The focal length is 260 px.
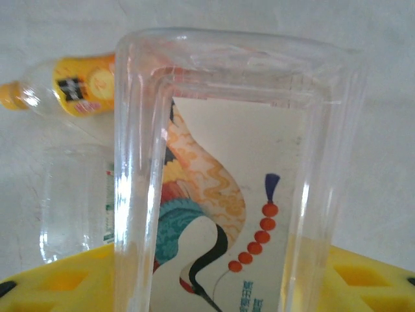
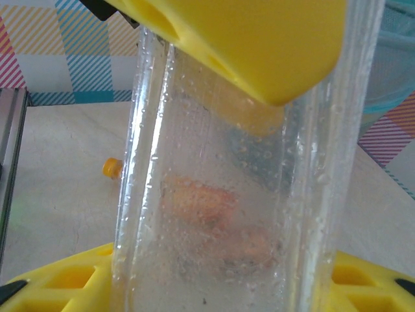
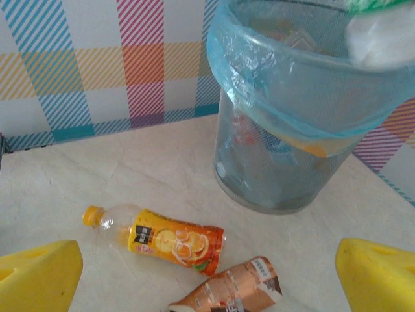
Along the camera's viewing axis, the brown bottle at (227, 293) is 0.296m out.
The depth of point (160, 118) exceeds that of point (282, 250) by 0.266m.
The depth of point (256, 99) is 0.287m.
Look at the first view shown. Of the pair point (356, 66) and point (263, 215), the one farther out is point (356, 66).
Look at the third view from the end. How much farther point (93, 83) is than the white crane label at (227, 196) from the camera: 0.165m.
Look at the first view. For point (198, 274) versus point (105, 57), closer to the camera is point (198, 274).
